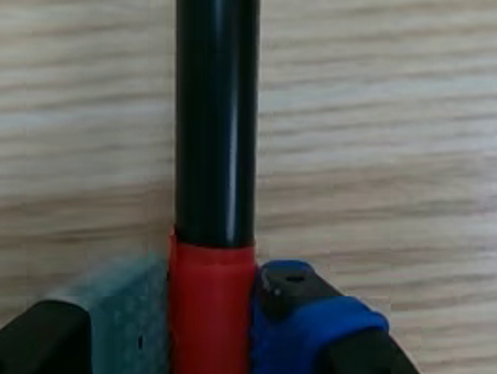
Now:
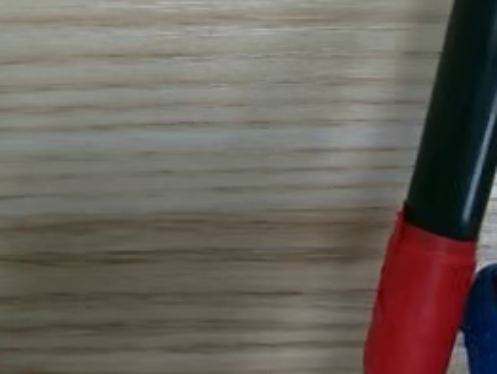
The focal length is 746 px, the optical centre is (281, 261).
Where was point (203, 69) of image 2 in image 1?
[144, 41]
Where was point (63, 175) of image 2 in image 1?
[15, 156]
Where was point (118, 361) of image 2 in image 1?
hidden
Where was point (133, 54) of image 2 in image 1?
[73, 30]
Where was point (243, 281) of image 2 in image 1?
hidden
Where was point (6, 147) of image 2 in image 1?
out of view
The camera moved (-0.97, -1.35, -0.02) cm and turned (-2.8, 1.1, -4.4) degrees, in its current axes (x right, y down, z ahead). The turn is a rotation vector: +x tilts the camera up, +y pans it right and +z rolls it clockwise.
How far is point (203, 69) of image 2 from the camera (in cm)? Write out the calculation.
In image 1: (144, 41)
Lens distortion: small
Corrected for the turn = (144, 41) rotated by (2.8, -1.1, 4.4) degrees = (146, -11)
Disparity in y = -11 − 69 = -80 px
Pixels from centre = -11 − 261 = -272 px
Depth = (focal length × move down − pixels from centre × move ahead) / disparity = (746 × (-1.35) − (-272) × (-0.02)) / (-80) = (-1007.1 − 5.44) / (-80) = -1012.54 / (-80) = 12.7 cm
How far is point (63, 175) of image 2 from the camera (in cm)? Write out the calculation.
In image 1: (15, 156)
Lens distortion: small
Corrected for the turn = (15, 156) rotated by (2.8, -1.1, 4.4) degrees = (7, 97)
Disparity in y = 97 − 175 = -78 px
Pixels from centre = 97 − 261 = -164 px
Depth = (focal length × move down − pixels from centre × move ahead) / disparity = (746 × (-1.35) − (-164) × (-0.02)) / (-78) = (-1007.1 − 3.28) / (-78) = -1010.38 / (-78) = 13.0 cm
